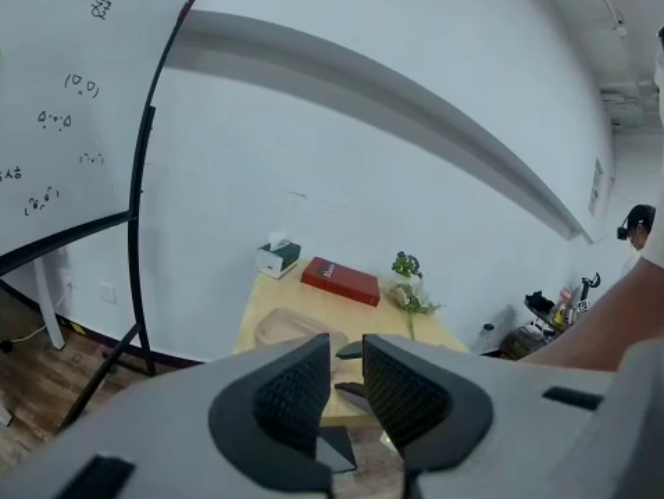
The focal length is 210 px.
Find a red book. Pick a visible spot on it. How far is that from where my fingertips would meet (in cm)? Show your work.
Where the fingertips would meet: pixel (355, 332), depth ≈ 11.0 cm
Red book: pixel (328, 275), depth ≈ 65.2 cm
Forward = object depth - fingertip depth = 65.2 - 11.0 = 54.2 cm
Right of the fingertips ≈ -4.9 cm
Down from the fingertips ≈ 7.3 cm
Distance = √(forward² + right² + down²) = √(54.2² + (-4.9)² + 7.3²) = 54.9 cm
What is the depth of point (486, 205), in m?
1.011
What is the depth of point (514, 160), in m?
0.844
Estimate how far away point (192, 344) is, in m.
0.808
